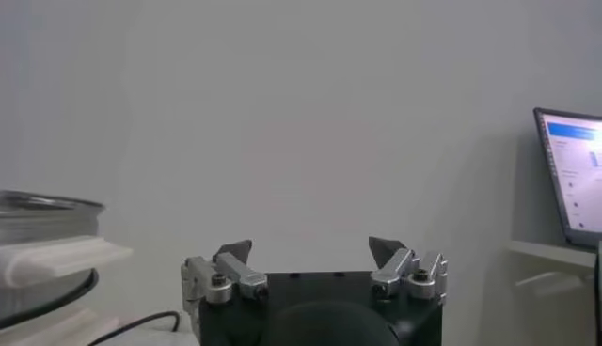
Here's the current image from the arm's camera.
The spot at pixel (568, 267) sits 44.7 centimetres from the camera.
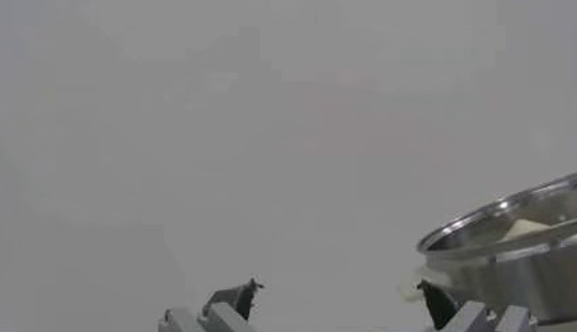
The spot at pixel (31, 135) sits 74.0 centimetres from the camera.
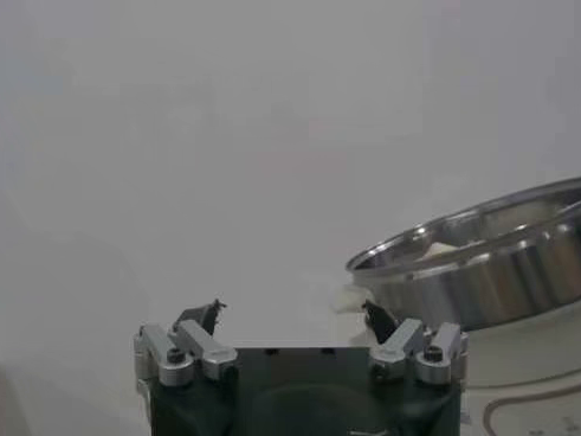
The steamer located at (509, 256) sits 32.3 centimetres from the camera.
